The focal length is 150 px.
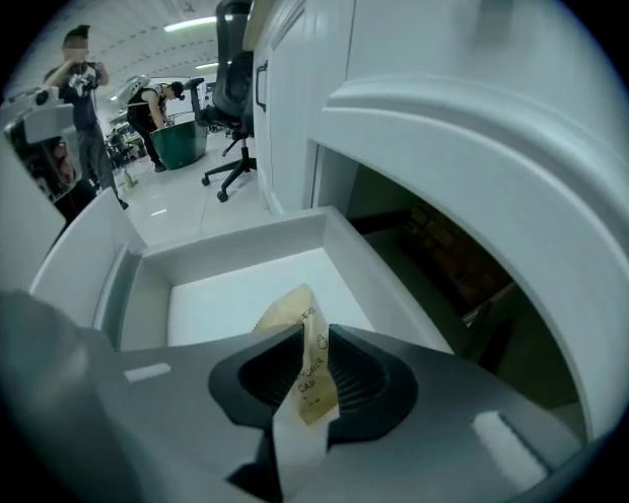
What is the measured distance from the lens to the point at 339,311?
155 mm

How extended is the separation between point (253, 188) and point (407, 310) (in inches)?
42.81

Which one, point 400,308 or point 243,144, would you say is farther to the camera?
point 243,144

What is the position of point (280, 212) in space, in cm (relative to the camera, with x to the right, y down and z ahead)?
(-7.9, -9.1, 34.5)

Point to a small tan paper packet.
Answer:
[316,356]

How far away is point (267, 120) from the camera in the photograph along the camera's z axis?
285 millimetres

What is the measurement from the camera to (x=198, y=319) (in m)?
0.131

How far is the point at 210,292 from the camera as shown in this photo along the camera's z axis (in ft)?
0.498

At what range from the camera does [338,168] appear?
0.161 meters

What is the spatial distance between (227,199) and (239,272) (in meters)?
0.889

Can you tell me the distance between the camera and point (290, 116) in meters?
0.155

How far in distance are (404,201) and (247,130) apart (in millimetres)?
856

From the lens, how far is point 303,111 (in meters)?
0.118

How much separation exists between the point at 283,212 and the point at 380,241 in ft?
0.714

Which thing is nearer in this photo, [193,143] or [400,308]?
[400,308]

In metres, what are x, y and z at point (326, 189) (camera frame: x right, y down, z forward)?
(0.014, -0.075, 0.176)

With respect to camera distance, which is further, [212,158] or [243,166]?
[212,158]

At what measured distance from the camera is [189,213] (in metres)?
0.762
